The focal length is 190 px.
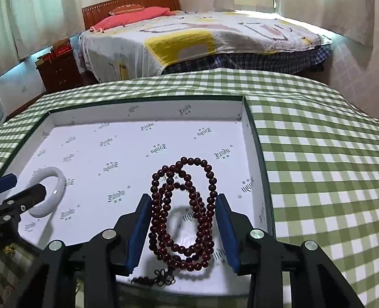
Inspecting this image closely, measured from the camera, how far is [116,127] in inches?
9.77

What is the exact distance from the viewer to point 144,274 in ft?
0.382

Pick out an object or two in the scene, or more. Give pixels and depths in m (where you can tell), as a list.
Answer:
- bed [199, 37]: 0.470 m
- dark red bead necklace [184, 215]

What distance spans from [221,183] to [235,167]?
0.024m

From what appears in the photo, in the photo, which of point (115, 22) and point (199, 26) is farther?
point (115, 22)

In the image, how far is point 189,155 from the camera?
20.1 cm

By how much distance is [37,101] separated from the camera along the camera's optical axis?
18.48 inches

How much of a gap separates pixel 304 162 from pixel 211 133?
4.59 inches

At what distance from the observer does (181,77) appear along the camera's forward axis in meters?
0.395

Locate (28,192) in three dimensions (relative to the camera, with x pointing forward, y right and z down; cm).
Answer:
(12.0, -14.9, 3.6)

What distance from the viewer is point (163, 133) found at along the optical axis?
229 millimetres

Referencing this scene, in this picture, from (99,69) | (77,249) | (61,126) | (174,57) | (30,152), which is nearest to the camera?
(77,249)

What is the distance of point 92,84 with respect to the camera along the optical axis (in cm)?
175.8

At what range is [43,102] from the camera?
0.444m

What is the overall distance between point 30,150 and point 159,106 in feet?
0.746

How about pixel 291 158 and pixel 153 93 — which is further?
pixel 153 93

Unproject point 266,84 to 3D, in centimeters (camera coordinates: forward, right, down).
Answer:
(35.9, 16.8, -15.0)

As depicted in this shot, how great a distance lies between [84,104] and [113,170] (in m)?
0.135
